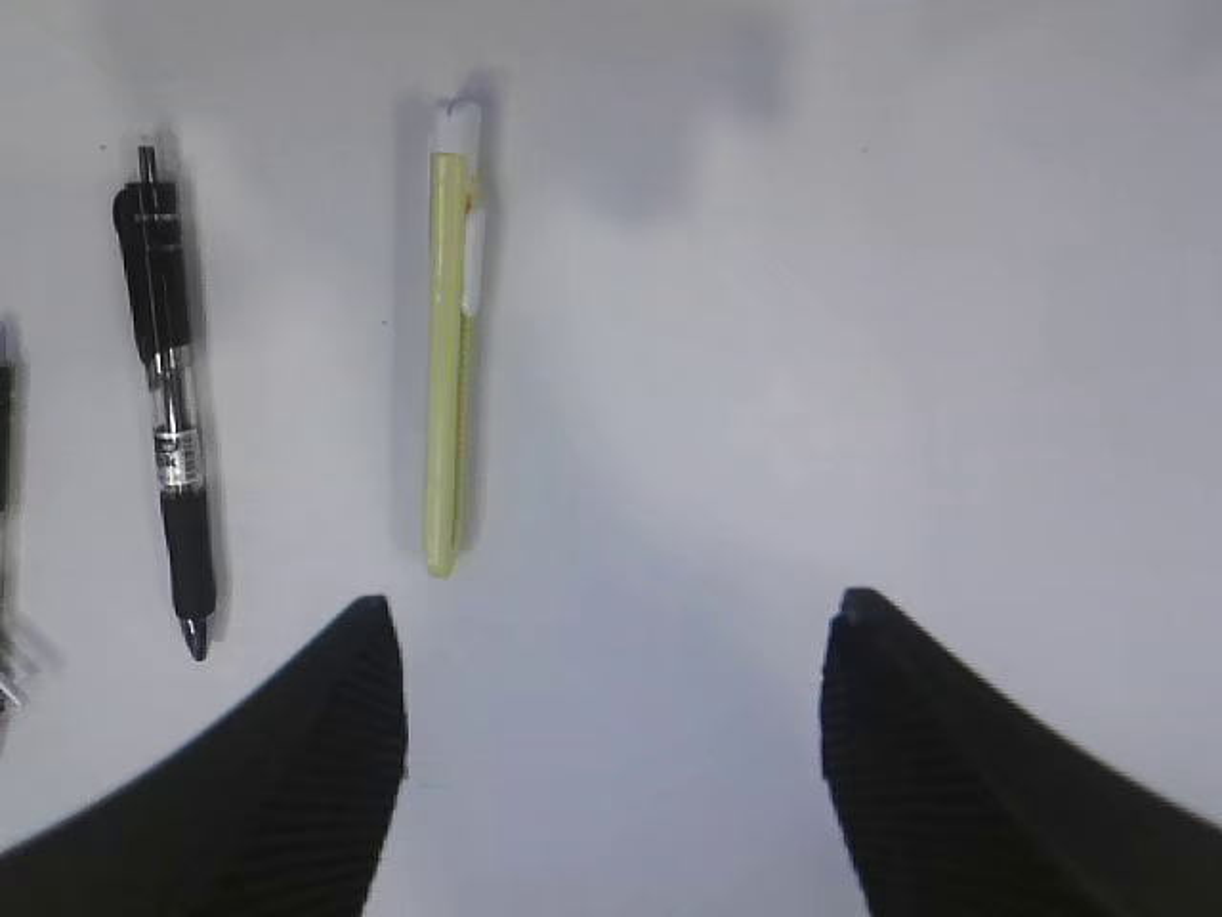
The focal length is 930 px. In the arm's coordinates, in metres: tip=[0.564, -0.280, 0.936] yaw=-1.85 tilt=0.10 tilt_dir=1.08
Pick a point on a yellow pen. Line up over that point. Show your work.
Yellow pen: pixel (455, 209)
Going straight down, the gripper lands at: (649, 312)
Error right in the image ~ -0.049 m
Error up in the image ~ 0.028 m
Image right, in the arm's axes = (cos(yaw), sin(yaw)) = (cos(-1.85), sin(-1.85)) = (-0.276, -0.961)
Image up, in the arm's axes = (-sin(yaw), cos(yaw)) = (0.961, -0.276)
Move = error right * image right + error up * image up = -0.049 * (-0.276, -0.961) + 0.028 * (0.961, -0.276) = (0.040, 0.039) m
Target = tip + move = (0.564, -0.280) + (0.040, 0.039) = (0.604, -0.241) m
Distance to move = sqrt(0.040**2 + 0.039**2) = 0.056 m
Lined up before moving (within 0.02 m)? 0.056 >= 0.02, so no
